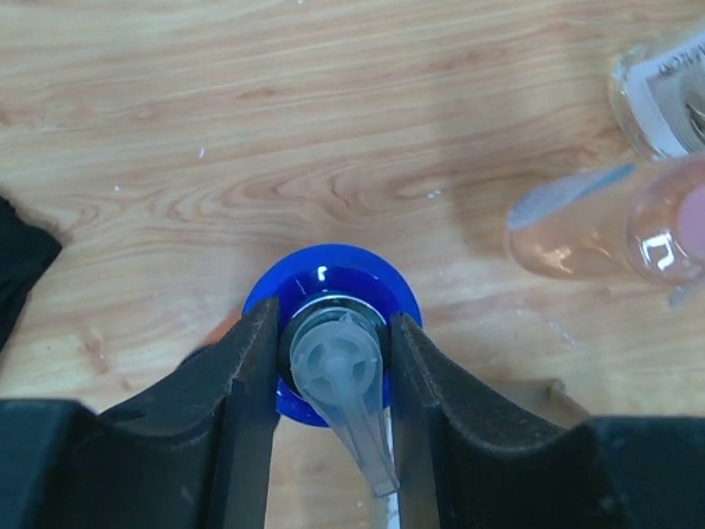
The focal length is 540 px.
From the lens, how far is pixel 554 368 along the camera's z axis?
0.400 metres

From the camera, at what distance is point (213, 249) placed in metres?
0.380

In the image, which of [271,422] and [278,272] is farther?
[278,272]

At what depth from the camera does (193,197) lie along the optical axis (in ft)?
1.237

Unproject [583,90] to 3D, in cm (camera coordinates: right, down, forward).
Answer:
(16.6, -12.4, 38.8)

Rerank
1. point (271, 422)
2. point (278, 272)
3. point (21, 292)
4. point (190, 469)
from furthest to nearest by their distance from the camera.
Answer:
point (21, 292) → point (278, 272) → point (271, 422) → point (190, 469)

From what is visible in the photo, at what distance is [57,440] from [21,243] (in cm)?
37.4

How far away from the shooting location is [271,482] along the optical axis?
1.291 ft

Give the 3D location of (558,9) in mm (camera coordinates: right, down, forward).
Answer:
(147, -182, 383)

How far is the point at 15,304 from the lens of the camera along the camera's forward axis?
0.362m

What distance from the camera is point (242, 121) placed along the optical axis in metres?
0.375

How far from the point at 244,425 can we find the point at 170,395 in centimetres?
1.5

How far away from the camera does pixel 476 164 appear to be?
0.387 meters

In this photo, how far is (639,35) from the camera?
0.388 m

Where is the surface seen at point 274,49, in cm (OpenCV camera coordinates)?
(-5.5, -15.0, 37.3)

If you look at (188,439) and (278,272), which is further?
(278,272)

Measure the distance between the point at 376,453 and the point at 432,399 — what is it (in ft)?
0.159

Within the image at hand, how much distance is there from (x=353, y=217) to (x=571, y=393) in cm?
20.6

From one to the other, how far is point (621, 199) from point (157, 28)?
12.37 inches

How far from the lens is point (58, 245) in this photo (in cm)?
36.2

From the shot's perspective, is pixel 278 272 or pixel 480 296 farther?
pixel 480 296

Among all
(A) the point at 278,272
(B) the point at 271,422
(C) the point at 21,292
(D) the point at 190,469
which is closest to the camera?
(D) the point at 190,469

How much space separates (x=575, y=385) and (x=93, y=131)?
39.0cm
